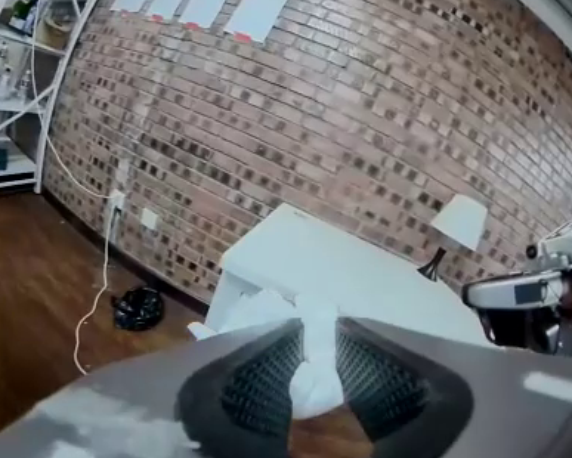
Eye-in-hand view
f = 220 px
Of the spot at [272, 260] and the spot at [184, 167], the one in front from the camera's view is the spot at [272, 260].
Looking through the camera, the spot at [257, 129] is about 90 centimeters away.
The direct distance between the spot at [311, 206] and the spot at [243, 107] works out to 53 centimeters.
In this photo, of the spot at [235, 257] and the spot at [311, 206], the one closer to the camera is the spot at [235, 257].
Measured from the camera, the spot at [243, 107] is 88 centimeters away.
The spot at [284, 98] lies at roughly 84 centimeters from the camera.
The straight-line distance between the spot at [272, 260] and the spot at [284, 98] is 72 centimeters.
